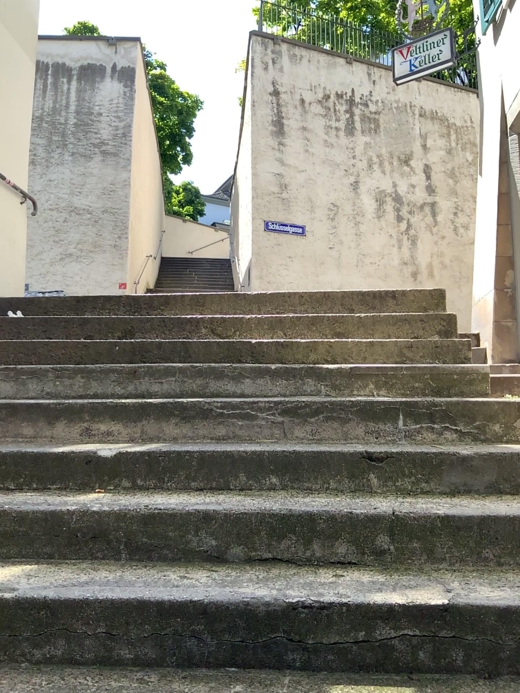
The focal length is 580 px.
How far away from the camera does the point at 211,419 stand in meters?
2.37

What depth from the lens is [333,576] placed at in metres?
1.56

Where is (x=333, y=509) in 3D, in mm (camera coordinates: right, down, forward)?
(227, 519, 1829)

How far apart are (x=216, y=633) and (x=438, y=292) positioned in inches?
98.1

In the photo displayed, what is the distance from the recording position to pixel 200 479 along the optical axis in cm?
202

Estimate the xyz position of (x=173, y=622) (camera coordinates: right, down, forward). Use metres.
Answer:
(-0.22, 0.68, 1.42)

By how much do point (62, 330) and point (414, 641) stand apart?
2662 mm

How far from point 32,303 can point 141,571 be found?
8.34 feet

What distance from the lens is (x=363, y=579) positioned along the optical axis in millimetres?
1536

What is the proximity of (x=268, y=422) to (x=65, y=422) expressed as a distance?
2.75 feet

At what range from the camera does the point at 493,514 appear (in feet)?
5.71

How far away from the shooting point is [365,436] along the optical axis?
7.23ft

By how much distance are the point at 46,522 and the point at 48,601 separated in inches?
15.3

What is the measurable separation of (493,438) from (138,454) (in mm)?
1324

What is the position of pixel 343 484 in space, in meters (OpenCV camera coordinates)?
(0.28, 0.48, 1.97)

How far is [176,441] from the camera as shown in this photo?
2.20 m

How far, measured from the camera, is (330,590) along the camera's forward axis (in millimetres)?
1456

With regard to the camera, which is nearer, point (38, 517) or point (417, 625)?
point (417, 625)

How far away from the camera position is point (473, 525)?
1.74 meters

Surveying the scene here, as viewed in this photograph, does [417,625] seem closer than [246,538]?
Yes
